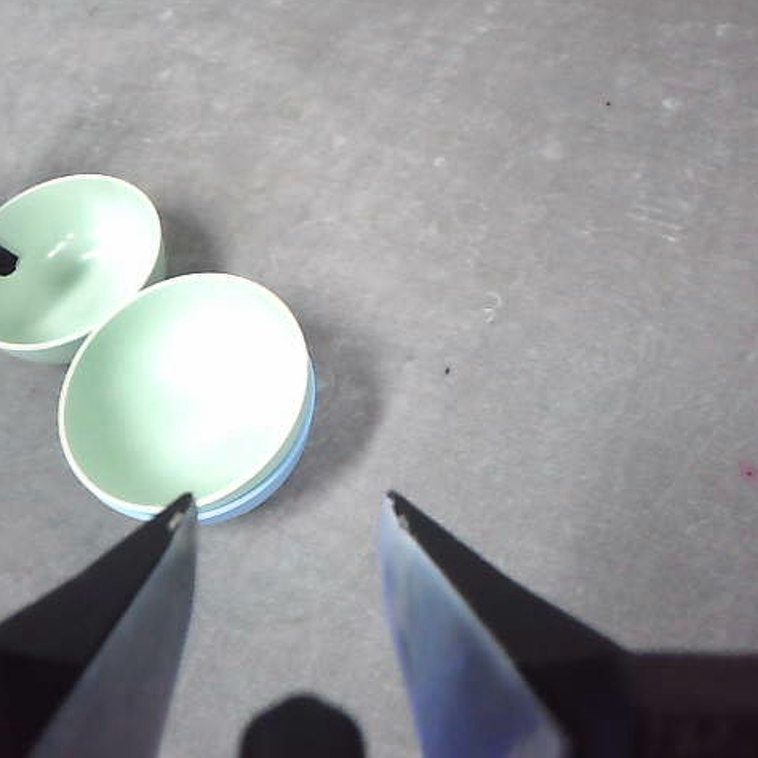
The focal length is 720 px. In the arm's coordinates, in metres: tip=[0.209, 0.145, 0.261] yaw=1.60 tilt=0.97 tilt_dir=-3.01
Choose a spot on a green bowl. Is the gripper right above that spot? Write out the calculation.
Green bowl: pixel (83, 231)
Going straight down, the gripper lands at: (360, 720)
Gap right in the image ~ -0.175 m
Gap up in the image ~ 0.307 m
Image right, in the arm's axes = (cos(yaw), sin(yaw)) = (cos(1.60), sin(1.60)) = (-0.029, 1.000)
Image up, in the arm's axes = (-sin(yaw), cos(yaw)) = (-1.000, -0.029)
Move = gap right * image right + gap up * image up = -0.175 * (-0.029, 1.000) + 0.307 * (-1.000, -0.029) = (-0.302, -0.184) m
New position = tip + move = (0.209, 0.145) + (-0.302, -0.184) = (-0.093, -0.039) m
Distance to move = sqrt((-0.302)**2 + (-0.184)**2) = 0.354 m
Lined up (within 0.02 m)? 0.354 >= 0.02, so no
